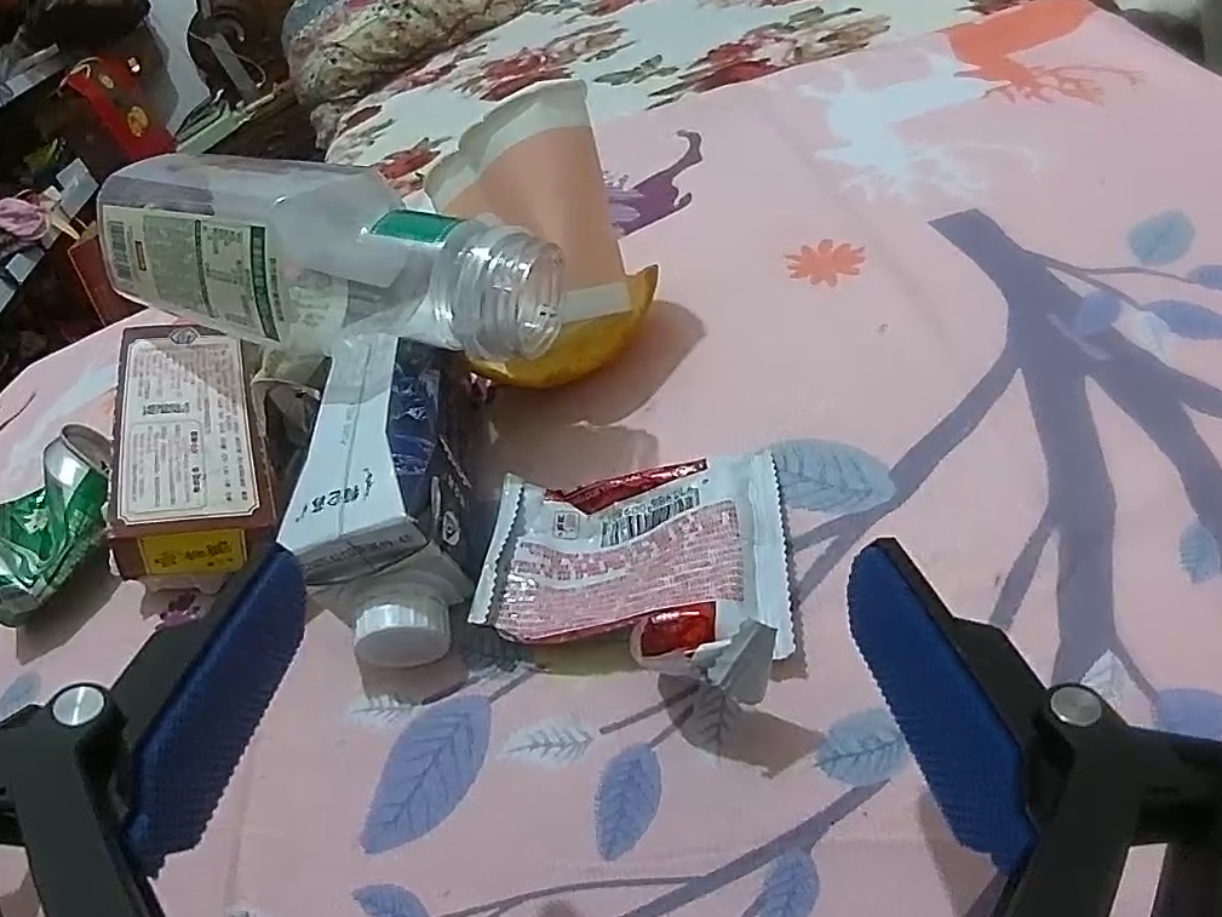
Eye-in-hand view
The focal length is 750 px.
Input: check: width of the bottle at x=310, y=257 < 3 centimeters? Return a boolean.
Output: False
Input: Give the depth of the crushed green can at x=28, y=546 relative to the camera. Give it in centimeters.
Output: About 29.1 centimeters.
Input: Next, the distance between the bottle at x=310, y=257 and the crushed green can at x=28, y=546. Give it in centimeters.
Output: About 23.8 centimeters.
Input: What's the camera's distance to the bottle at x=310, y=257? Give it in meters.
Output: About 0.224 meters.
